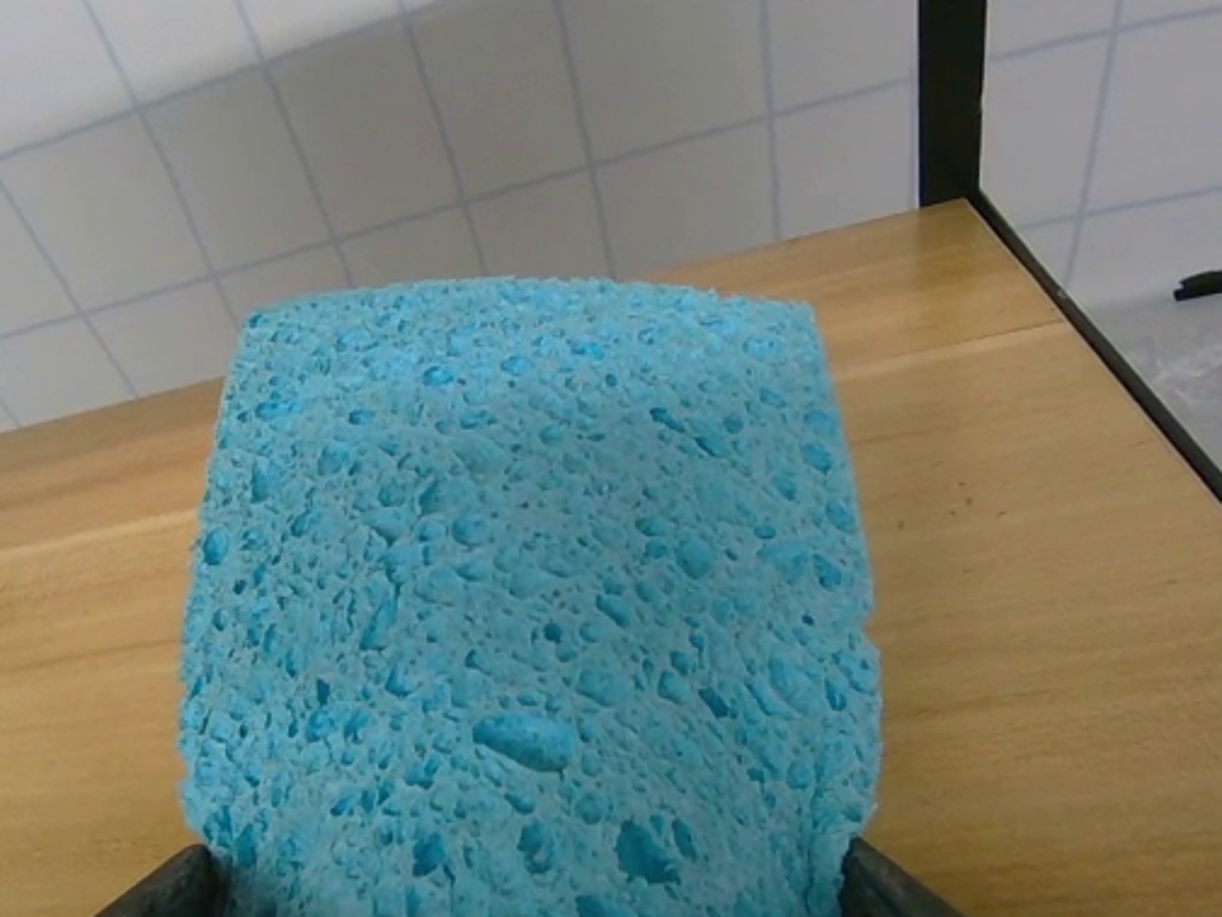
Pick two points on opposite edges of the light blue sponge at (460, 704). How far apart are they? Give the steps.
True size ≈ 6.7 cm
Endpoints: (185, 704), (876, 704)
Size in pixels = 876 − 185 = 691 px
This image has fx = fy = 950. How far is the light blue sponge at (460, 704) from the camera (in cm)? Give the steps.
Distance from the camera = focal length × true size / size in pixels = 950 × 6.7 / 691 = 9.2 cm
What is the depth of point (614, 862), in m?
0.080
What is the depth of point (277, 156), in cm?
42.6
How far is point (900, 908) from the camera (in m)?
0.076
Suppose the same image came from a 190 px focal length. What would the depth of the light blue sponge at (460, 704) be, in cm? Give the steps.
Distance from the camera = focal length × true size / size in pixels = 190 × 6.7 / 691 = 1.8 cm
